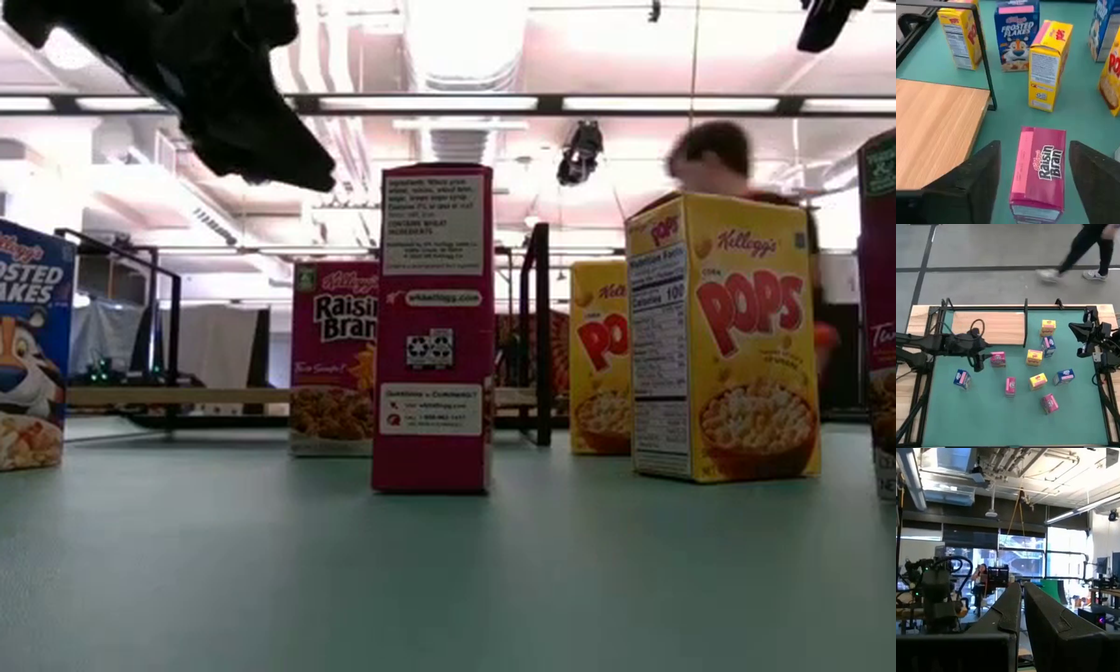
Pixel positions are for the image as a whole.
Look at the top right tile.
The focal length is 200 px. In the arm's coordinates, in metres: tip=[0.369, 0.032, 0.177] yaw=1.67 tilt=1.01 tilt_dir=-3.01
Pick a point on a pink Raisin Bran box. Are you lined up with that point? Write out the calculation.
Pink Raisin Bran box: at (1039, 165)
Going straight down, the gripper lands at: (1035, 185)
Gap right in the picture ≈ 0.005 m
Gap up in the picture ≈ 0.016 m
Picture right, in the arm's axes = (cos(yaw), sin(yaw)) = (cos(1.67), sin(1.67)) = (-0.099, 0.995)
Picture up, in the arm's axes = (-sin(yaw), cos(yaw)) = (-0.995, -0.099)
Move = gap right × picture right + gap up × picture up = 0.005 × (-0.099, 0.995) + 0.016 × (-0.995, -0.099) = (-0.016, 0.003) m
New position = tip + move = (0.369, 0.032) + (-0.016, 0.003) = (0.353, 0.035) m
Distance to move = √((-0.016)² + 0.003²) = 0.016 m
Lined up (within 0.02 m)? 0.016 < 0.02, so yes
